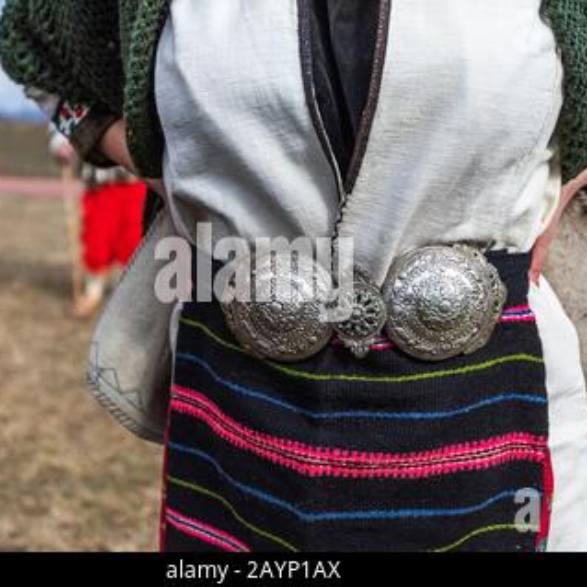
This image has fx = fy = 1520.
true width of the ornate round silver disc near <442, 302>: 0.10 m
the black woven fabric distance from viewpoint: 1.27 m
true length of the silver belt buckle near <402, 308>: 0.23 m
